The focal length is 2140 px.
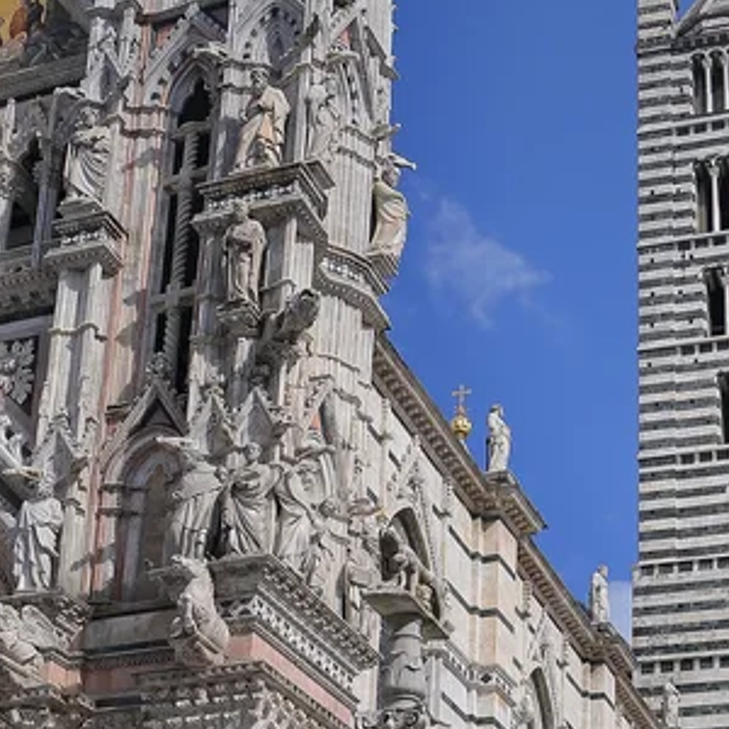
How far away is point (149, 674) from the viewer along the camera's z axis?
17.3 metres

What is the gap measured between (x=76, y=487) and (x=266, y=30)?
15.6 ft

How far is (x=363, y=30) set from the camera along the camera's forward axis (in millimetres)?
20600

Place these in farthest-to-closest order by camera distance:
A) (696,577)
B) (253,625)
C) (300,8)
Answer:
(696,577), (300,8), (253,625)

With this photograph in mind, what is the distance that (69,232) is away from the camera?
64.7ft

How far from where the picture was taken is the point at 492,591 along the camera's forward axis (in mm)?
24734

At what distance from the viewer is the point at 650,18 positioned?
4723cm

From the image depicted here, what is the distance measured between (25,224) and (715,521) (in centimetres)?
2276

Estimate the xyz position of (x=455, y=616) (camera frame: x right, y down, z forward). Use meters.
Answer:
(1.01, 2.76, 23.75)

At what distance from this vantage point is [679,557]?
135 feet

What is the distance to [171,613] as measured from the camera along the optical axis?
17.6 metres

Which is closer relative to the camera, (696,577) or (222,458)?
(222,458)

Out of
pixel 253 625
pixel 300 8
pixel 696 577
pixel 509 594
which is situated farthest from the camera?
pixel 696 577

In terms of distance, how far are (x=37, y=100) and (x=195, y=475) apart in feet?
19.1

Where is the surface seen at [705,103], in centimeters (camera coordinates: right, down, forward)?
(733, -560, 4561)

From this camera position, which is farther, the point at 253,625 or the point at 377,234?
the point at 377,234

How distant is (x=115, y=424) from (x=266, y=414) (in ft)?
5.68

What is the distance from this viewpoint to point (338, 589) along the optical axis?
18350mm

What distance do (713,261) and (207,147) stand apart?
2505 cm

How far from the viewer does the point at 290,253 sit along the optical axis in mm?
18394

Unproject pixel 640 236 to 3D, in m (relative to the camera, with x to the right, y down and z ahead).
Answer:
(5.72, -2.64, 44.21)

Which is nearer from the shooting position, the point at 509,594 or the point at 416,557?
the point at 416,557

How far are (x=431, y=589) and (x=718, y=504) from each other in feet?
70.7
